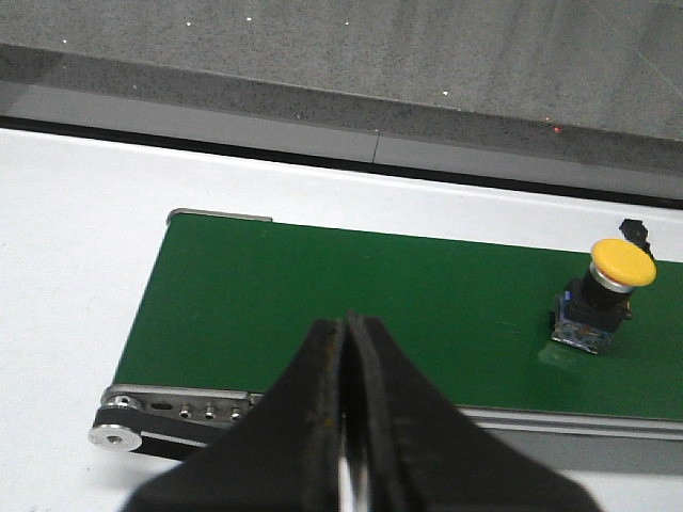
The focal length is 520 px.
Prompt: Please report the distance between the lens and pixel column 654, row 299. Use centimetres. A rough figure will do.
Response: Close to 42 cm.

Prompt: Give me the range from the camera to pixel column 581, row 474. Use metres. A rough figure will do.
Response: Roughly 0.38 m from the viewpoint.

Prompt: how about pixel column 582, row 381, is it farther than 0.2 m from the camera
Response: Yes.

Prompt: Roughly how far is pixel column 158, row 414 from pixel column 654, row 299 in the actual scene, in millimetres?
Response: My estimate is 371 mm.

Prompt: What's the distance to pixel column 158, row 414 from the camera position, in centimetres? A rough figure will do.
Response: Roughly 30 cm from the viewpoint.

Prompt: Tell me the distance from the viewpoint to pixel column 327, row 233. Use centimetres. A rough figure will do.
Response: 42 cm from the camera.

